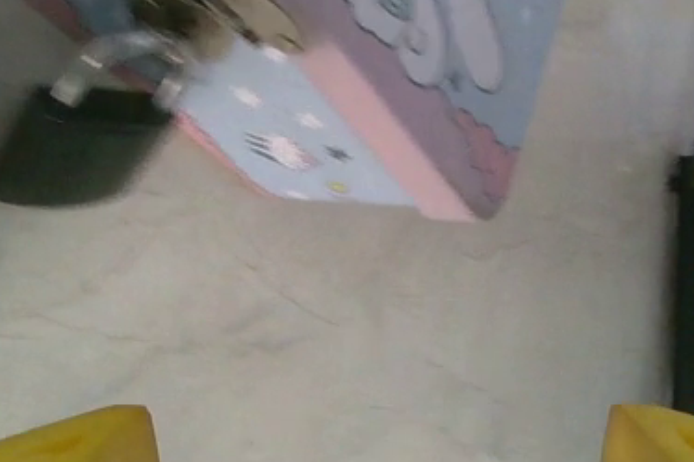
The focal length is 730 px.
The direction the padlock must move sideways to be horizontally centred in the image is right.
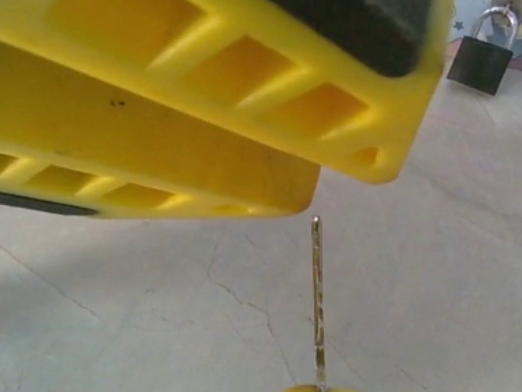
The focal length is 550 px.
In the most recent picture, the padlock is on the right.
